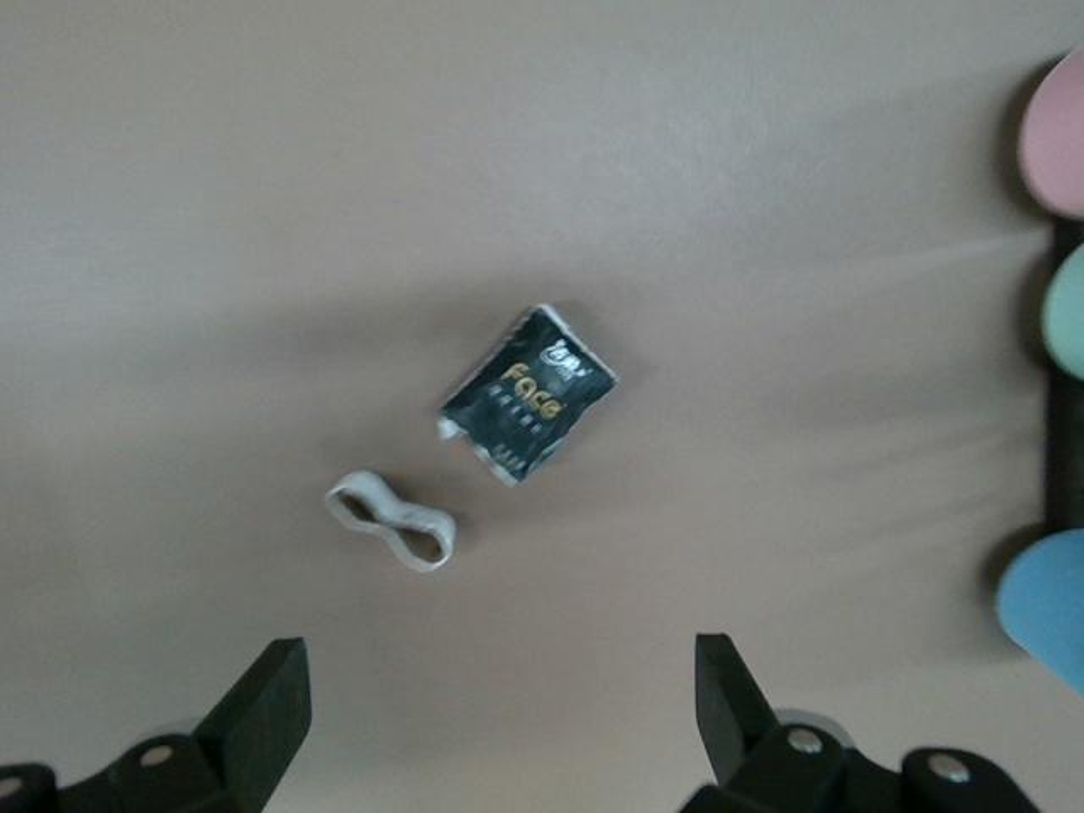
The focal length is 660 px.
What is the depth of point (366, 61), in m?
0.307
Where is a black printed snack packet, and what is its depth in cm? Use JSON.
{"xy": [517, 407], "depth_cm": 32.7}
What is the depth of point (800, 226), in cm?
32.3
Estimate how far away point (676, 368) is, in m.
0.343
